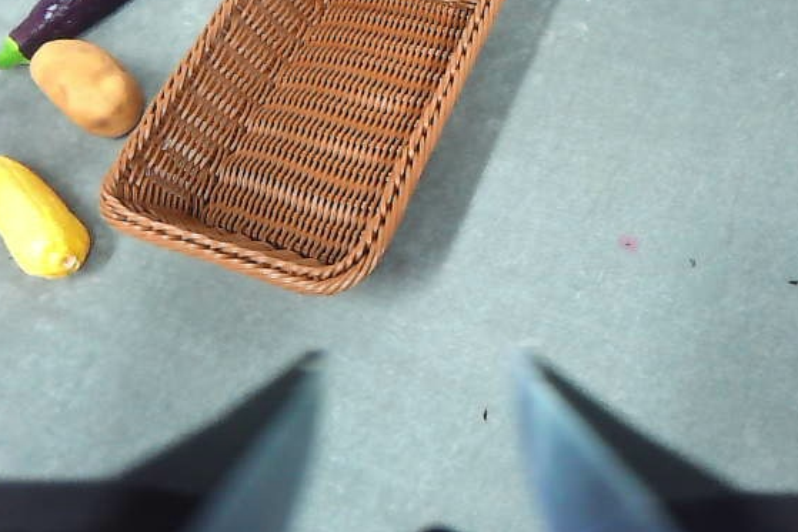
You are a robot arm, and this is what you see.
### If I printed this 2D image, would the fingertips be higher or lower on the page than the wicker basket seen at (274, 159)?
In the 2D image, the fingertips appear lower than the wicker basket seen at (274, 159).

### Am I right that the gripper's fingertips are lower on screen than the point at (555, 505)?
No.

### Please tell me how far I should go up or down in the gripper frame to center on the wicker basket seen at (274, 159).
For the arm to point straight at the wicker basket seen at (274, 159), its up/down shift in gripper coordinates is 0.037 meters down.

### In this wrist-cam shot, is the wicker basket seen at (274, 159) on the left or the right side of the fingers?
The side of the gripper that the wicker basket seen at (274, 159) is on is the left.

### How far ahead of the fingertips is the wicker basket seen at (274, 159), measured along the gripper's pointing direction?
For the fingertips to be even with the wicker basket seen at (274, 159), the arm must advance 0.320 meters.

